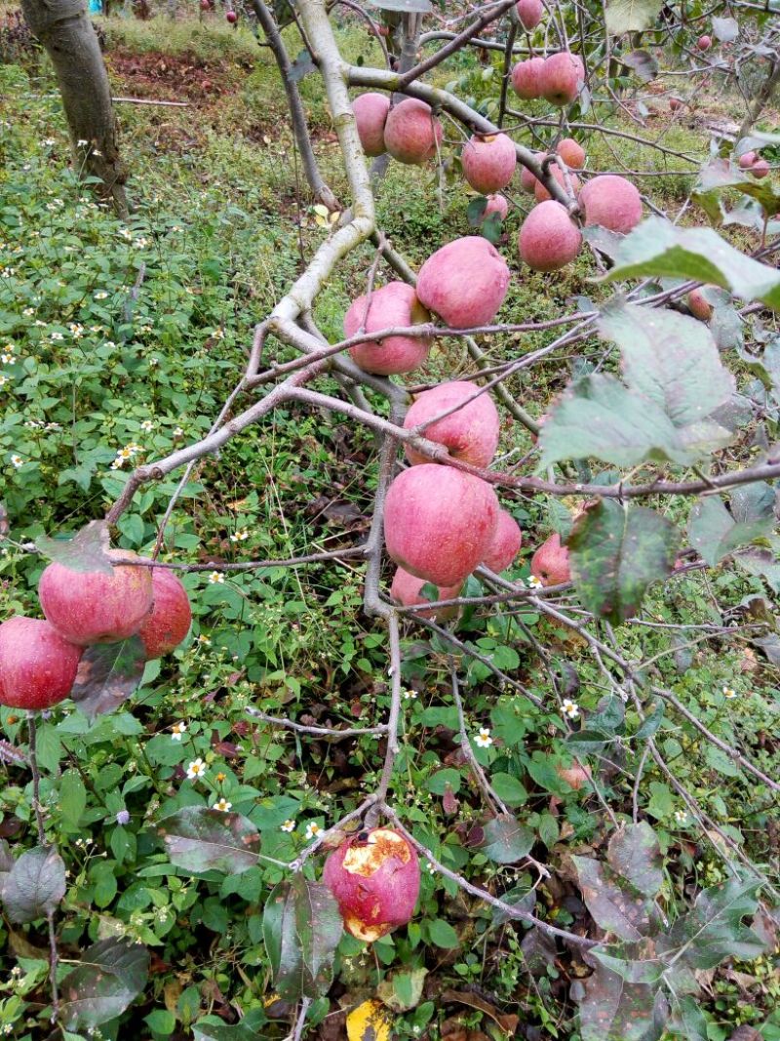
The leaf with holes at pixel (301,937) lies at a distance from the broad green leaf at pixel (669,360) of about 40.4 centimeters.
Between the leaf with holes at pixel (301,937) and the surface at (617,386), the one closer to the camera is the surface at (617,386).
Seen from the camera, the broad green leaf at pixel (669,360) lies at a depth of 38.6 centimeters.
